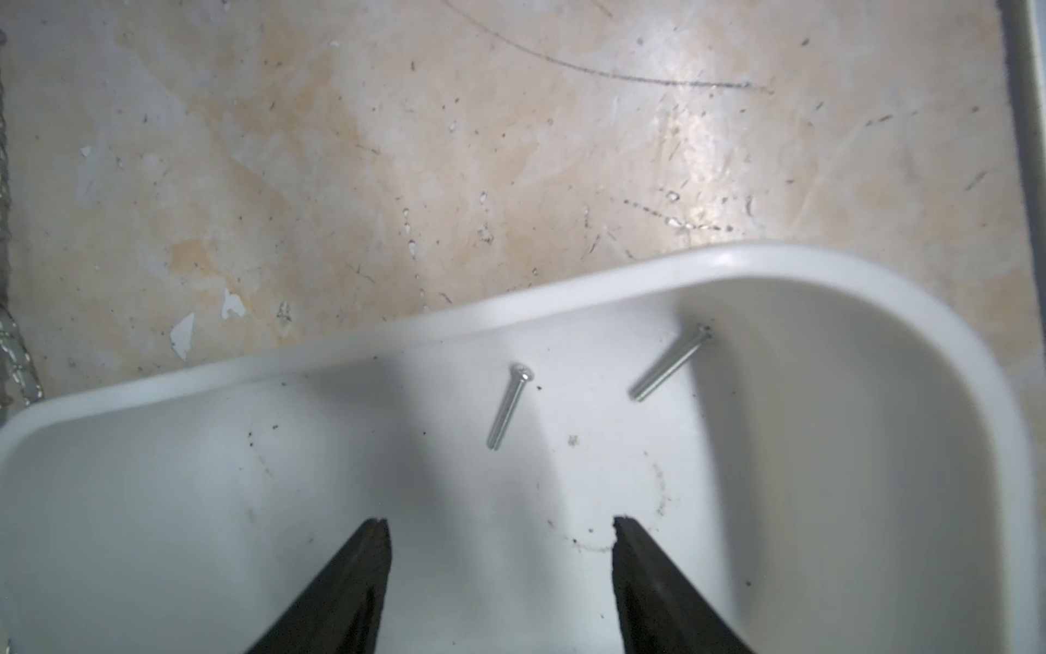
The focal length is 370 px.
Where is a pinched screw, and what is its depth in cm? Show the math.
Position in the image: (521, 373)
Endpoints: (487, 443), (525, 366)
Size in the image = √((525 − 487)² + (443 − 366)²) = 86 px
Actual size ≈ 3.3 cm
Distance = focal length × actual size / size in the image = 370 × 3.3 / 86 = 14.2 cm
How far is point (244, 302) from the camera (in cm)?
15.1
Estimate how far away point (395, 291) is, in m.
0.141
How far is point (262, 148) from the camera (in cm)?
14.0
